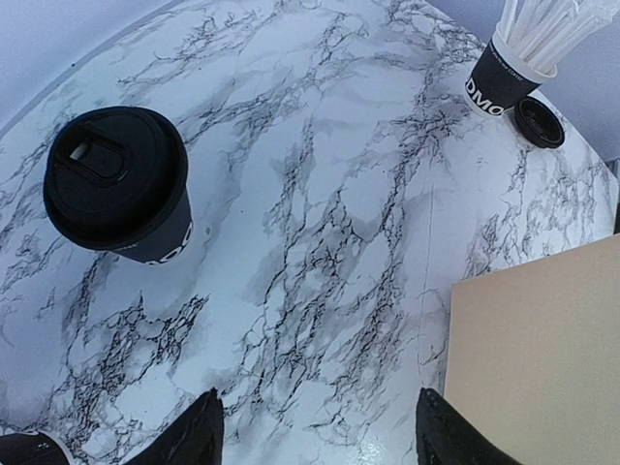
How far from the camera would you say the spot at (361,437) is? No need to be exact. roughly 24 centimetres
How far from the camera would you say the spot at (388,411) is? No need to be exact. roughly 25 centimetres
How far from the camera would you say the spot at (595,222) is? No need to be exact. roughly 36 centimetres
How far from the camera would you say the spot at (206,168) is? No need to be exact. roughly 28 centimetres
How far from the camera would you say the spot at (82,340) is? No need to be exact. roughly 22 centimetres
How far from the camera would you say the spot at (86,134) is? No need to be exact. roughly 15 centimetres
